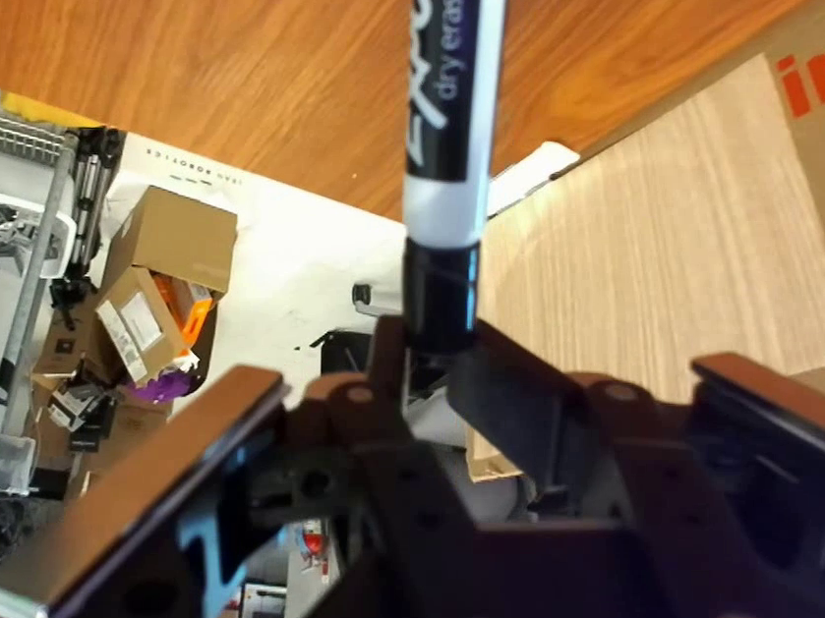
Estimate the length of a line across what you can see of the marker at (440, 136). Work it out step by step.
Actual size ≈ 1.6 cm
Edges: (406, 133), (492, 142)
Size in the image = √((492 - 406)² + (142 - 133)²) = 86 px
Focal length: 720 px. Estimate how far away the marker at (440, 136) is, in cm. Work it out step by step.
Distance = focal length × actual size / size in the image = 720 × 1.6 / 86 = 13.4 cm
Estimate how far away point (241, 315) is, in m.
2.46
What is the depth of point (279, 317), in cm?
245.2
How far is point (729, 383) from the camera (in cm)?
11.9
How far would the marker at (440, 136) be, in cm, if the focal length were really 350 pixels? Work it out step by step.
Distance = focal length × actual size / size in the image = 350 × 1.6 / 86 = 6.5 cm
